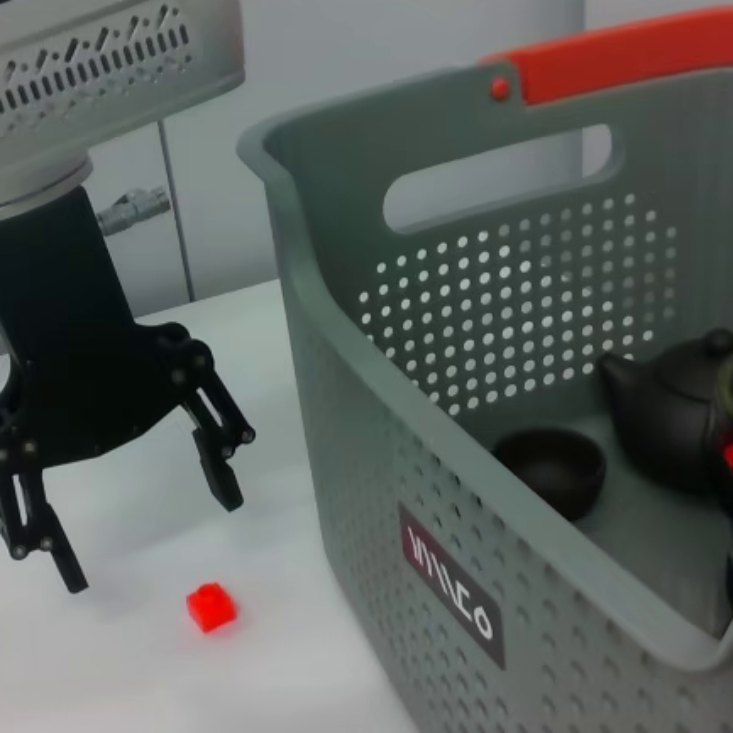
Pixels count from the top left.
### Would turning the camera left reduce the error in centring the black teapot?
No

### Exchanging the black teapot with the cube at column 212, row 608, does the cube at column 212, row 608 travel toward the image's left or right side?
Right

